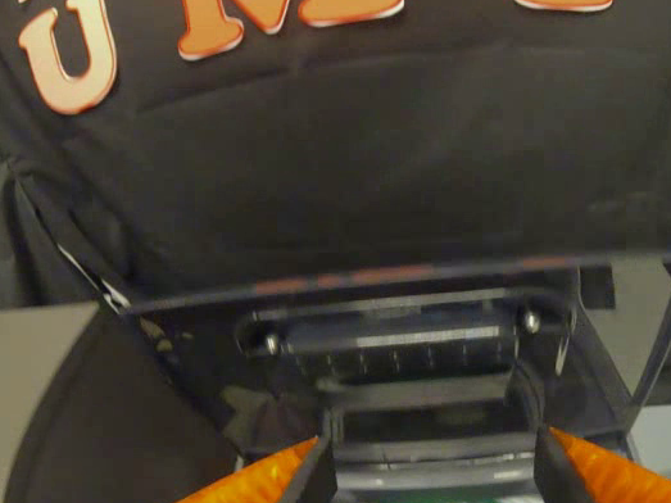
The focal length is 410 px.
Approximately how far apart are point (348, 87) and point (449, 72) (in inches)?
6.51

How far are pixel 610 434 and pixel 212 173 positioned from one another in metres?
0.799

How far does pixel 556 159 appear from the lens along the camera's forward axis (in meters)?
0.621

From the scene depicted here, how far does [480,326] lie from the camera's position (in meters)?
0.220

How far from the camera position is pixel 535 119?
1.937 ft

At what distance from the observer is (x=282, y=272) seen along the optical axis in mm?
905

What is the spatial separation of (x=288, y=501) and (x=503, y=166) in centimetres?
67.7

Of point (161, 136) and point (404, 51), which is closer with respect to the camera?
point (404, 51)

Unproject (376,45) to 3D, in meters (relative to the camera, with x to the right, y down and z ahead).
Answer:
(0.045, -0.373, 0.577)

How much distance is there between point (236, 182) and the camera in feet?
2.587

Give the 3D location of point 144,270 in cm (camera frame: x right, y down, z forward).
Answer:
(-51.9, 4.9, 102.0)

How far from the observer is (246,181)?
30.74 inches

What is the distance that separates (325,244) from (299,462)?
2.324 ft

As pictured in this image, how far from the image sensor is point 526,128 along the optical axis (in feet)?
1.984

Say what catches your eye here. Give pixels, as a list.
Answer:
- dark glossy glass lid (421,340)

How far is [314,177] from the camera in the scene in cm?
74.7

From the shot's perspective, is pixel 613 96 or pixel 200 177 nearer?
pixel 613 96

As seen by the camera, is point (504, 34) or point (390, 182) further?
point (390, 182)
